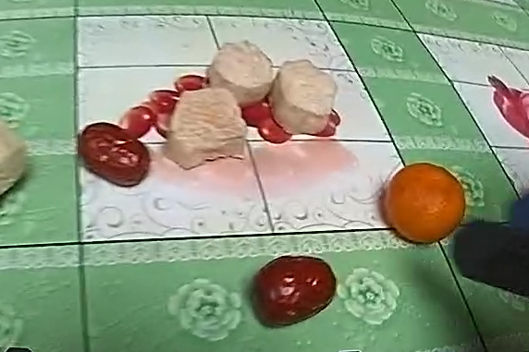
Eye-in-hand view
If the arm swaps the places of the dark red date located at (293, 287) and the orange located at (422, 196), which way does the orange located at (422, 196) travel in the image, right or left?
=> left
Scanning this photo from top to bottom, which of the orange located at (422, 196) or the dark red date do you reach last?
=> the dark red date
For a person facing the camera, which one is on their left, the dark red date or the orange located at (422, 196)?
=> the orange
